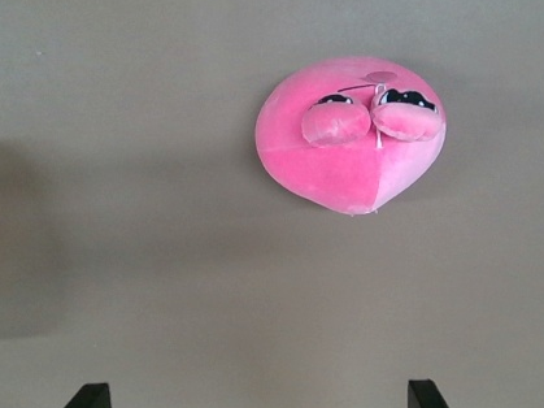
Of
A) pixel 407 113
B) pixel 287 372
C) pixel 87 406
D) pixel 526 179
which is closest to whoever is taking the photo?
pixel 87 406

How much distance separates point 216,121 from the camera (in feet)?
1.890

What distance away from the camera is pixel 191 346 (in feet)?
2.164

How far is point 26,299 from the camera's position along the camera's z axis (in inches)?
25.90

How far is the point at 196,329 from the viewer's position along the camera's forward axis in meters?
0.651

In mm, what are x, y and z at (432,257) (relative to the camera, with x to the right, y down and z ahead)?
(196, 65, 601)

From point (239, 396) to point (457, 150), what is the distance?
1.395 feet

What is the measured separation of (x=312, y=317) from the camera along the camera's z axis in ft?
2.083

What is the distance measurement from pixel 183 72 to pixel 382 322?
386 mm

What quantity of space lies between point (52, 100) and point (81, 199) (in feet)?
0.389

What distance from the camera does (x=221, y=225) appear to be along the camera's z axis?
0.610 meters

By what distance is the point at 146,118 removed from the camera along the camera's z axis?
22.90 inches

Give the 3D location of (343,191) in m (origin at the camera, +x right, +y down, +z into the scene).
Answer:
(0.065, -0.011, 0.456)

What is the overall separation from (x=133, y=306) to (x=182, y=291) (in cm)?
6.9

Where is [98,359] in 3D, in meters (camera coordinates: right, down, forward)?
(-0.231, 0.207, 0.675)

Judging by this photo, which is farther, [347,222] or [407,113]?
[347,222]

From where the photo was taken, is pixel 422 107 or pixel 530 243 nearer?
pixel 422 107

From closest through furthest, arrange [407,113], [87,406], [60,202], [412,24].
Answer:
1. [87,406]
2. [407,113]
3. [412,24]
4. [60,202]

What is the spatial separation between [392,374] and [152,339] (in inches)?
12.50

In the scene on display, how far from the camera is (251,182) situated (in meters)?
0.593

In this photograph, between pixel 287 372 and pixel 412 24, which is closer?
pixel 412 24

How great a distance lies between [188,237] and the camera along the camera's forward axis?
0.617m

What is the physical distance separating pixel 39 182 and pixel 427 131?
46.1cm
